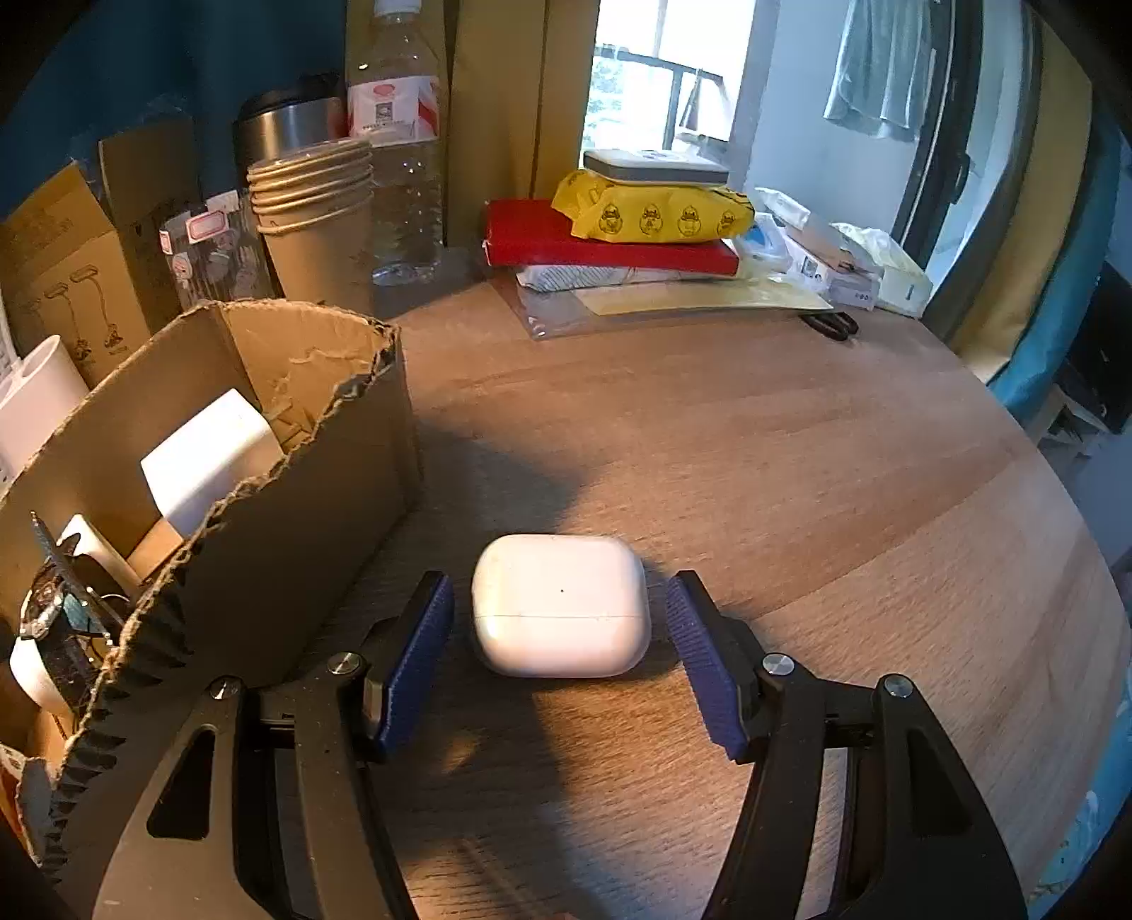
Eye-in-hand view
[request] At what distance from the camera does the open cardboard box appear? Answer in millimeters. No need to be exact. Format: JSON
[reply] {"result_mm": 96}
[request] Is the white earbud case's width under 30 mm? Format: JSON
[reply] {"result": false}
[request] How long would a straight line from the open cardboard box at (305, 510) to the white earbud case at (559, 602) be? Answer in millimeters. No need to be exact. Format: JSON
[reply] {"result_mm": 71}
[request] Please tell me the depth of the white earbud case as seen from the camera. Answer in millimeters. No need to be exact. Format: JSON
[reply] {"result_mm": 114}
